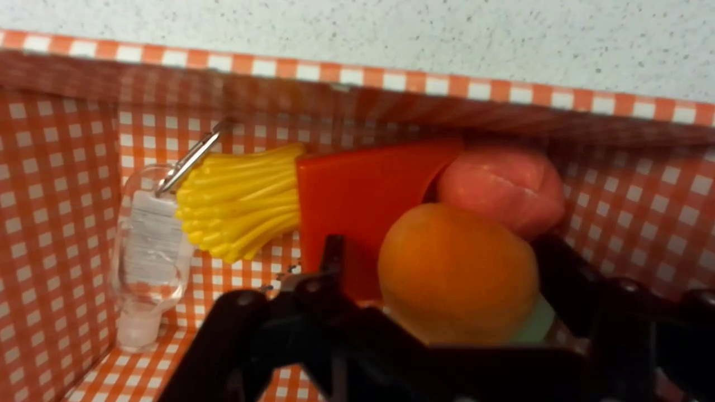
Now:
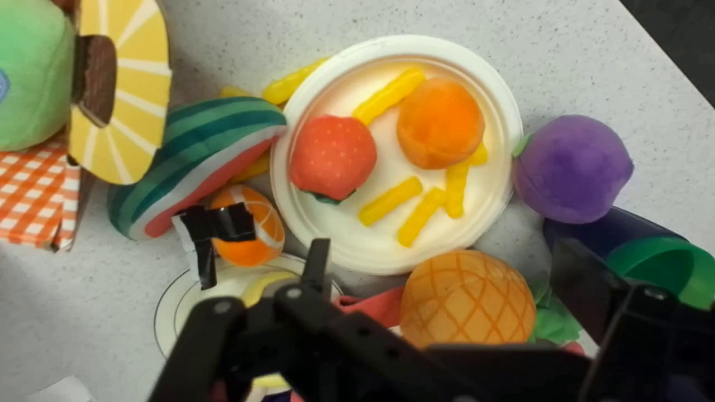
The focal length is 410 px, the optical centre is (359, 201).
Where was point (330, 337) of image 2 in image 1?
on the gripper
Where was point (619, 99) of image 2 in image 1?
out of view
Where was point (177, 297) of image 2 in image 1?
out of view
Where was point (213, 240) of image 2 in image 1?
out of view
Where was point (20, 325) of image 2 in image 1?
out of view
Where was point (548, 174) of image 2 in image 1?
out of view
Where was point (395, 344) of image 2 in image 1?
on the gripper
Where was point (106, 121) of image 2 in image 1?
out of view
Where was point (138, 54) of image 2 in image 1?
out of view
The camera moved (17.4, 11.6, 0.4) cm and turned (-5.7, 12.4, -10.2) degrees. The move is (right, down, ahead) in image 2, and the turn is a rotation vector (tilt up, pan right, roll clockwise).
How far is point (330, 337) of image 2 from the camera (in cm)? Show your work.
In image 1: it moves with the camera, so can't triangulate
Depth by eye ~ 9.0 cm
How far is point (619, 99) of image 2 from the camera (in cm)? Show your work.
In image 1: out of view, so can't triangulate
Depth by eye ~ 30.0 cm
